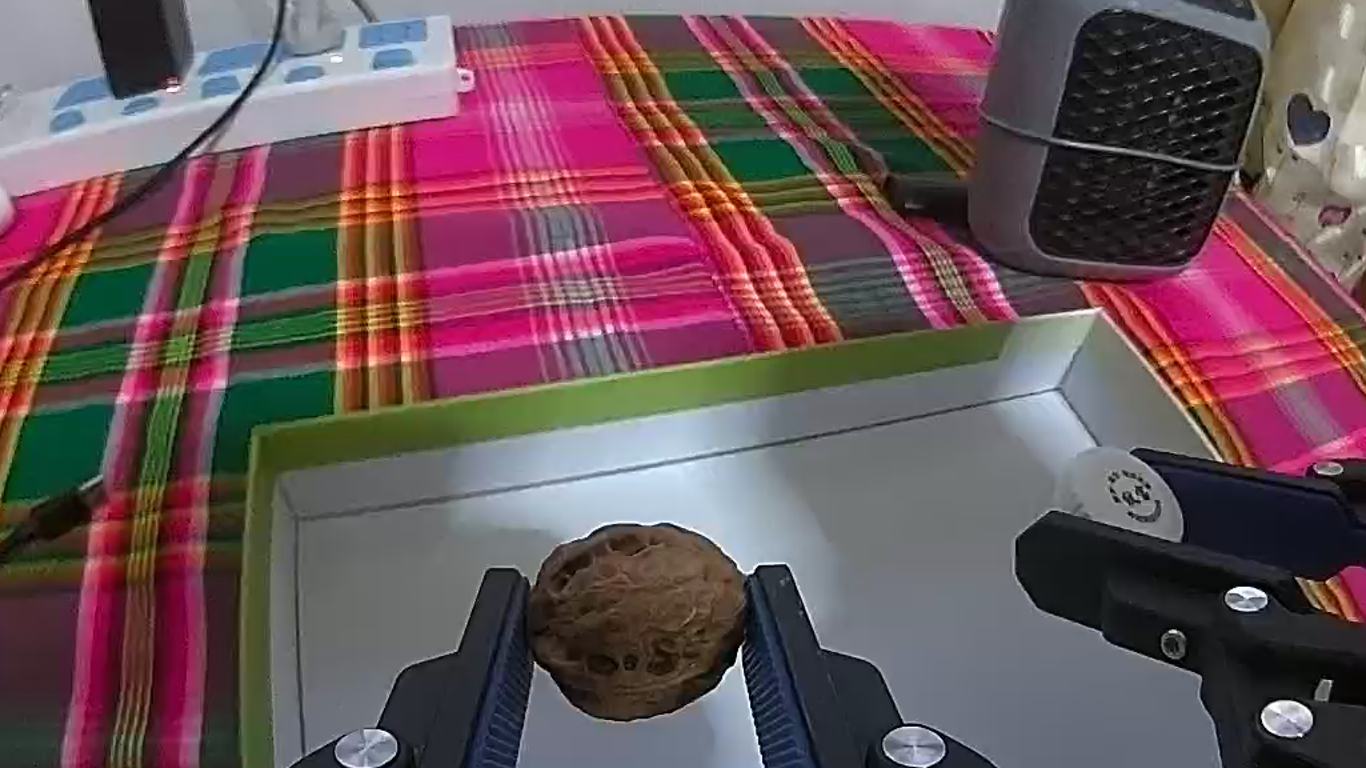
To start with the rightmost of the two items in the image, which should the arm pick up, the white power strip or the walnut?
the walnut
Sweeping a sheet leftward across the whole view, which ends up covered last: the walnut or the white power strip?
the white power strip
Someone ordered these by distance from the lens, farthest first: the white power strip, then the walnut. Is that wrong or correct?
correct
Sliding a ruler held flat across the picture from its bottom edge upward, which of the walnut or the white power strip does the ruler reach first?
the walnut
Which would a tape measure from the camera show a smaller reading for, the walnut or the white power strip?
the walnut
